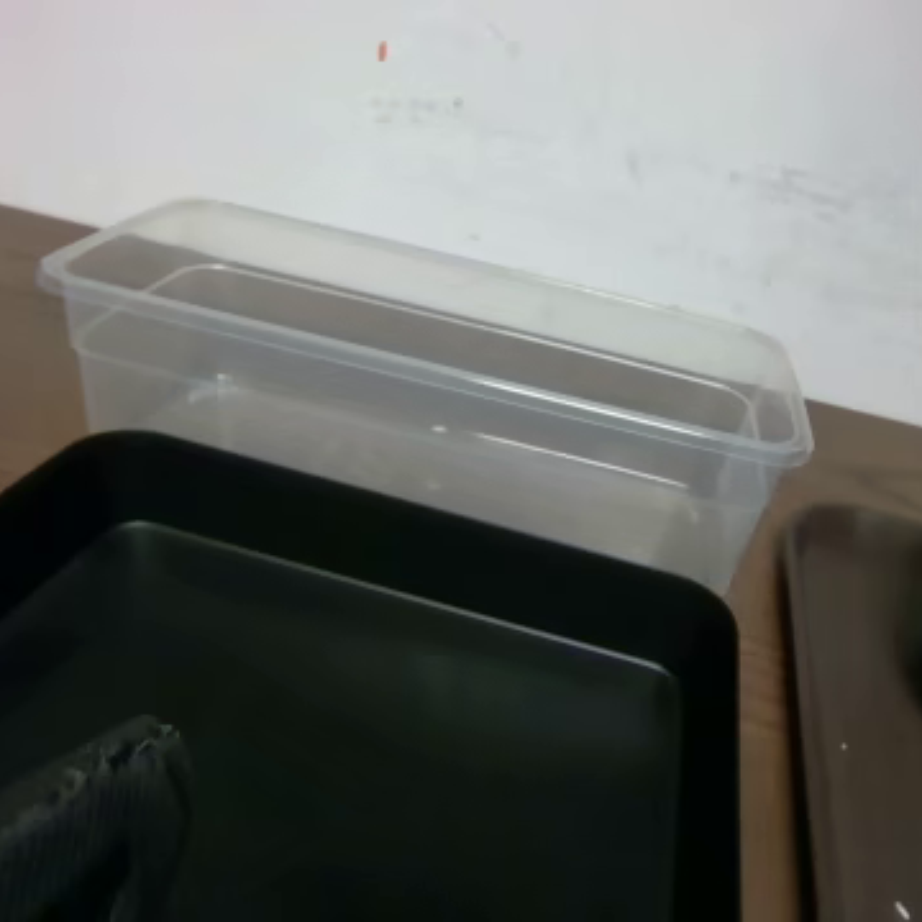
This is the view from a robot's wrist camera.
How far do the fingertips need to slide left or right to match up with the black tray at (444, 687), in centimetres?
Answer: left 4.8
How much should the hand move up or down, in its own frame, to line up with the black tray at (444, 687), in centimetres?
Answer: down 14.2
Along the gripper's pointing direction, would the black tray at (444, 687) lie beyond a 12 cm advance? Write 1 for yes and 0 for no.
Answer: 1
